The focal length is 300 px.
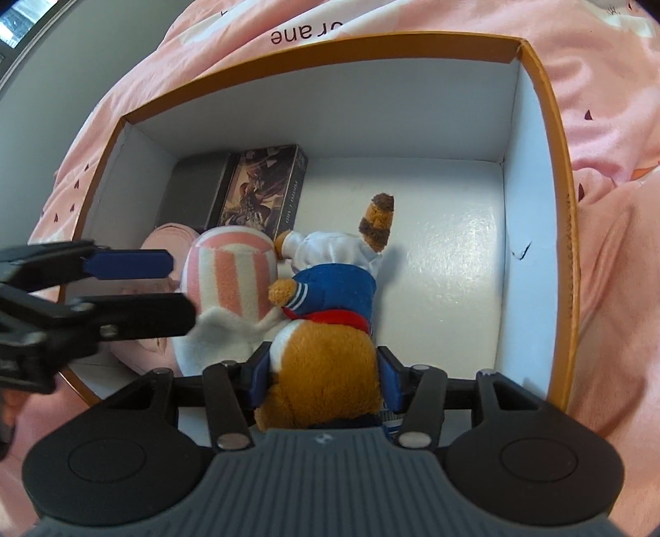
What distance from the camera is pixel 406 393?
0.302 ft

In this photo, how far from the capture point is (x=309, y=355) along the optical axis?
117 millimetres

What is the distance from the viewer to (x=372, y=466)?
0.047 meters

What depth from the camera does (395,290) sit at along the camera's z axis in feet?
0.655

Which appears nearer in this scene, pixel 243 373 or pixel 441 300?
pixel 243 373

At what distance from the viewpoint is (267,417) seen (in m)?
0.110

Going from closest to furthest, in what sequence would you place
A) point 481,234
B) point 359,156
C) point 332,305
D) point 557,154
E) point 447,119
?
point 557,154, point 332,305, point 447,119, point 481,234, point 359,156

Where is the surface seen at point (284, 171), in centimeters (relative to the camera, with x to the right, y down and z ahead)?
(-3.1, -8.2, 22.6)

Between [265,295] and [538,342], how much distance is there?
127 millimetres

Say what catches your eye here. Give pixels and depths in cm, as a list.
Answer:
- orange-rimmed white box [549, 136]: 8.6 cm
- dark picture box [264, 190]: 22.9 cm
- pink-and-white striped plush [231, 268]: 15.1 cm
- fox plush [330, 355]: 11.8 cm

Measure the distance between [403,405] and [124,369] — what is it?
0.236 metres

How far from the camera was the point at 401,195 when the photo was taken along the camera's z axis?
211 millimetres

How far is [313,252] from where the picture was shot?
0.148m

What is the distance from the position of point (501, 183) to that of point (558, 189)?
11.5 cm

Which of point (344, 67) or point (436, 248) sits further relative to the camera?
point (436, 248)

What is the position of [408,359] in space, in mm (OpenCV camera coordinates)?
(53, 51, 188)

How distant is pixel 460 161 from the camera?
0.647 feet

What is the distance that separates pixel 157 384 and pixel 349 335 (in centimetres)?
7.7
